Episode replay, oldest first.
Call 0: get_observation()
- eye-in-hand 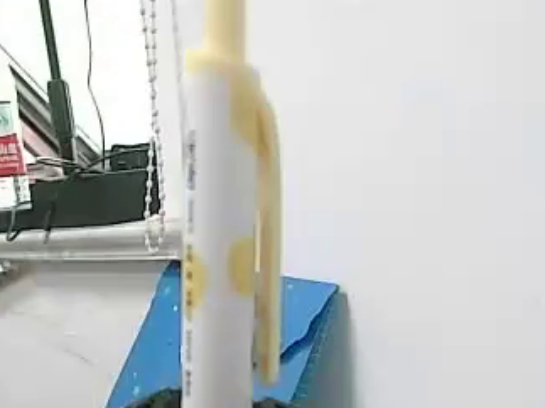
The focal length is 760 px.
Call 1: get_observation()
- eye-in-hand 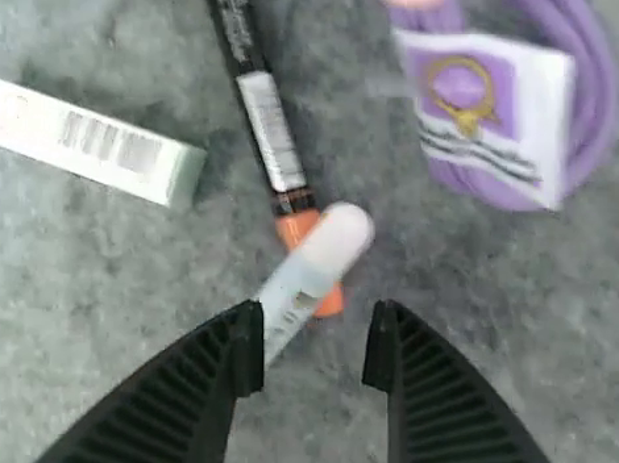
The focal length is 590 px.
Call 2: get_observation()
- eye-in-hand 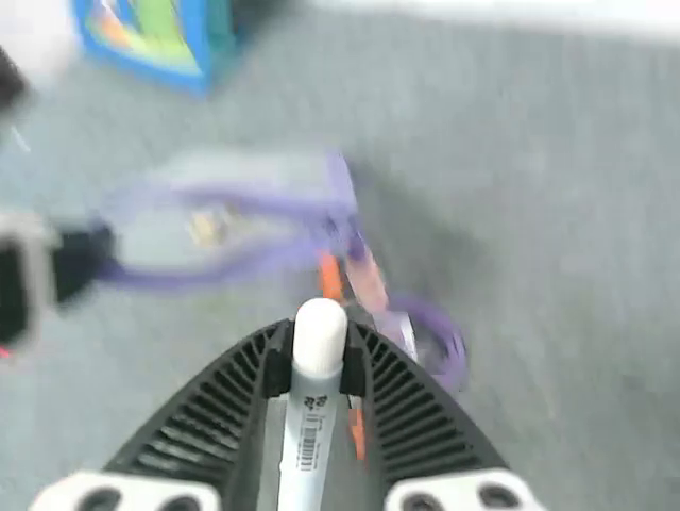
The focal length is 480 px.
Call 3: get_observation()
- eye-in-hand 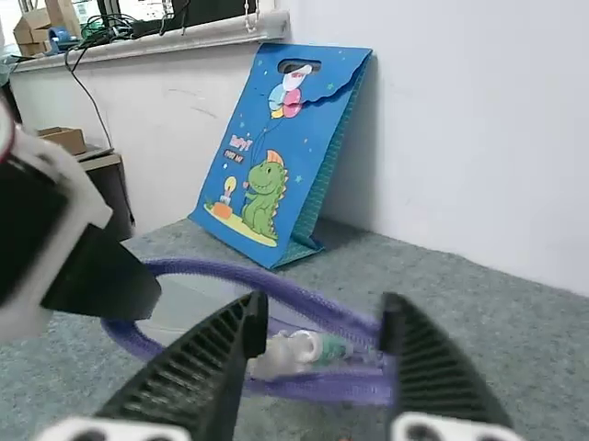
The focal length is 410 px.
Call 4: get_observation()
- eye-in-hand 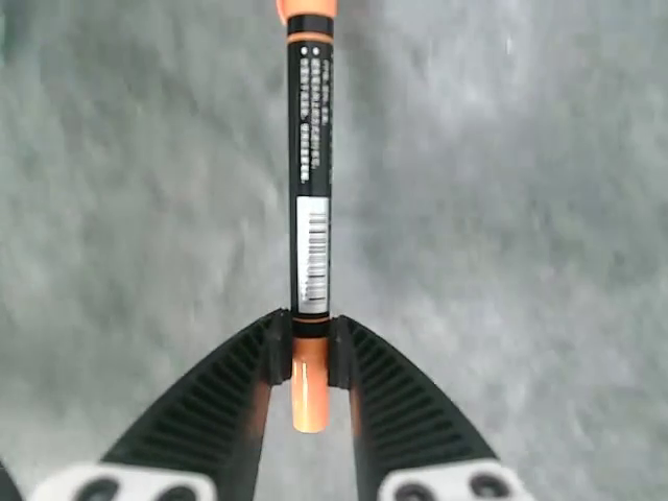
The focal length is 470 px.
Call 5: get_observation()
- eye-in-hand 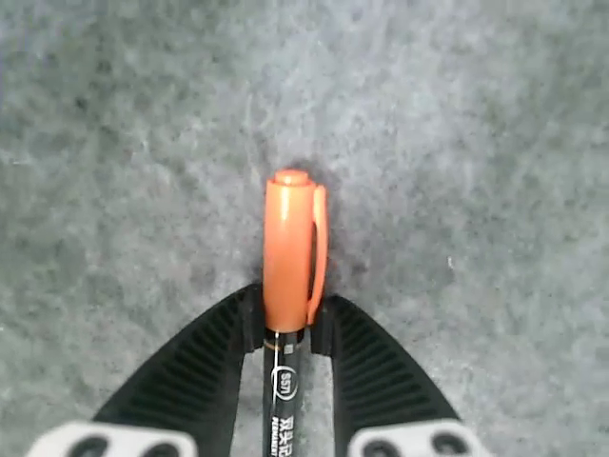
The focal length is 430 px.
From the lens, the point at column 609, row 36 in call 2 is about 387 mm away.
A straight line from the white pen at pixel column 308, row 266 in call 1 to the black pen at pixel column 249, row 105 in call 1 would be 42 mm long.
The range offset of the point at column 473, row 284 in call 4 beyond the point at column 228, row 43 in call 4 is 22 mm.
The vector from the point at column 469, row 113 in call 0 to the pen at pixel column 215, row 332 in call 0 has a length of 383 mm.
